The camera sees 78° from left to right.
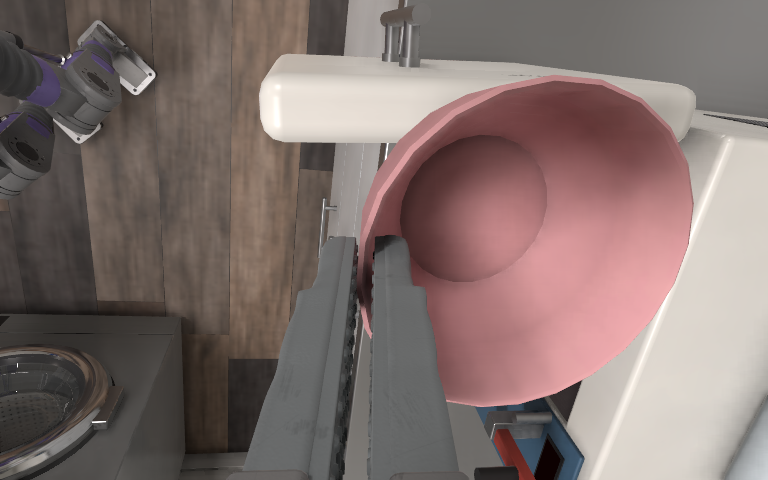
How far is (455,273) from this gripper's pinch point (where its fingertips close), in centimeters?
6.1

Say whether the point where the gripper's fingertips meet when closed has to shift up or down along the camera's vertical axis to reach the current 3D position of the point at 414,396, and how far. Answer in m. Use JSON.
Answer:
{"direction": "down", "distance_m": 0.023}

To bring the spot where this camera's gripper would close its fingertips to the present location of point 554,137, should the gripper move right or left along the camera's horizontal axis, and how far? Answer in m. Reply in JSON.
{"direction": "right", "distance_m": 0.073}

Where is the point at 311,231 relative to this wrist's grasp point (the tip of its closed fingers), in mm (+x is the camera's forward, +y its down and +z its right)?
(1331, -33, -221)

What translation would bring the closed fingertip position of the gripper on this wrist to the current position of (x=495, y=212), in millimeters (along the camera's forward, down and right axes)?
(39, -18, 55)

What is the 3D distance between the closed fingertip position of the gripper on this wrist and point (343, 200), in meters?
0.899

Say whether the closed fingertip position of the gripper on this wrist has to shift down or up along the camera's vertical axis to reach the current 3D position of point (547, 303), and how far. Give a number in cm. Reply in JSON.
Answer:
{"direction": "down", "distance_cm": 2.2}

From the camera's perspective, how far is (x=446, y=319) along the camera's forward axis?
206mm

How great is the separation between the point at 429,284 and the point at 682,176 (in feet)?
0.336

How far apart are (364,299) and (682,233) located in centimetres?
11.4

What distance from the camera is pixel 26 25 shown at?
116.4 cm

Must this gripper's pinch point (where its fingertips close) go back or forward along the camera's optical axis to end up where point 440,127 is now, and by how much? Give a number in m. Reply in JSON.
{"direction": "back", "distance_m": 0.034}

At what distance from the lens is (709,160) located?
0.937 feet

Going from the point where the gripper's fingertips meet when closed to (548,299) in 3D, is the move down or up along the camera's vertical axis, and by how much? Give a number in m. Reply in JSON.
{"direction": "down", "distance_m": 0.020}

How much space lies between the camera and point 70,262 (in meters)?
1.408

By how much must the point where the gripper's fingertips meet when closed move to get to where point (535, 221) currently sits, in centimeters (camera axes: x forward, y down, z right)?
(4.5, -1.4, 7.4)

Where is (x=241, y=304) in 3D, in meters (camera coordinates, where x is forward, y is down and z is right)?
(1.556, 0.210, -0.464)

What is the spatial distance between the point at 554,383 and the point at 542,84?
0.373 ft

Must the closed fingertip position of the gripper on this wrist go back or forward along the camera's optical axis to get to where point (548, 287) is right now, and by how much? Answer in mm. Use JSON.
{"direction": "forward", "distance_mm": 43}

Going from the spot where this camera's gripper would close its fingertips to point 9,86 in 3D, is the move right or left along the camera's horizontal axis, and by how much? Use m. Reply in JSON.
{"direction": "left", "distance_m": 0.572}
